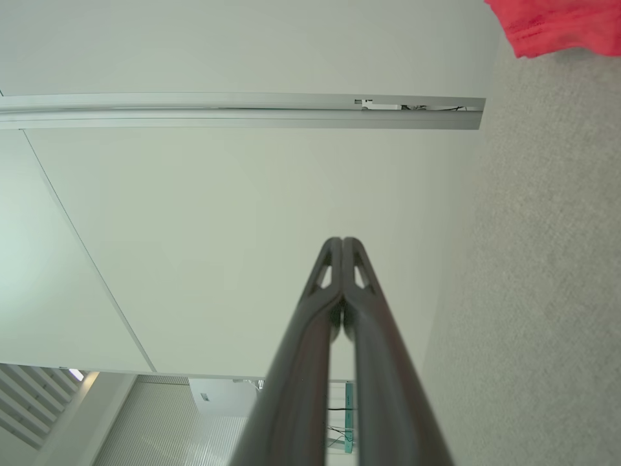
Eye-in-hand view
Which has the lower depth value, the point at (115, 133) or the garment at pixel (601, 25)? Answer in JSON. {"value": "garment at pixel (601, 25)"}
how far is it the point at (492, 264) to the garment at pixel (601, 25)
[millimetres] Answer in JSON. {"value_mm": 214}
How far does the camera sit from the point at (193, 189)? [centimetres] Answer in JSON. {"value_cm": 80.5}
